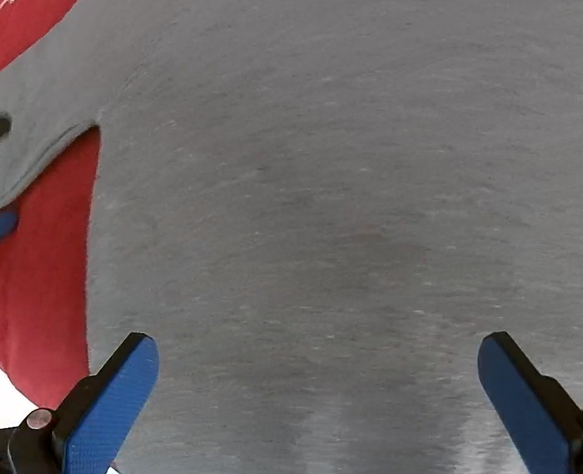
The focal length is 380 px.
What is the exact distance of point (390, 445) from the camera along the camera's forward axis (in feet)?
0.462

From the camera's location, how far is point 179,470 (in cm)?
18.7

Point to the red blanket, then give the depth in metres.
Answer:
(35, 276), 0.222 metres

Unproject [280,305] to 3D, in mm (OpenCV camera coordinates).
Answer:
(-5, 28, 156)

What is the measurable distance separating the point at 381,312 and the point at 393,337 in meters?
0.011

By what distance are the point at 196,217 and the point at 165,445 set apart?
133mm

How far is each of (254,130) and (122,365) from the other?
4.32 inches

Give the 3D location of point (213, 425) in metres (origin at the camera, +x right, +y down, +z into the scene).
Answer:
(-0.041, 0.096, 0.175)

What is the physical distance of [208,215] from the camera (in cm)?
16.5

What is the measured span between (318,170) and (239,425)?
0.126 meters

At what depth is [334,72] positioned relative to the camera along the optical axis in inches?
5.92

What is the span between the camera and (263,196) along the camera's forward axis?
0.157 m

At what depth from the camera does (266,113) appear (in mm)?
157

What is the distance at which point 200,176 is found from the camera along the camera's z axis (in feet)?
0.547

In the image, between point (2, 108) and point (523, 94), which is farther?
point (2, 108)

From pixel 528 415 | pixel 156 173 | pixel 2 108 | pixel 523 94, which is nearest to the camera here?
pixel 528 415

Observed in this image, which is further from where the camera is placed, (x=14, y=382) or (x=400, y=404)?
(x=14, y=382)

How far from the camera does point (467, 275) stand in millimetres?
133
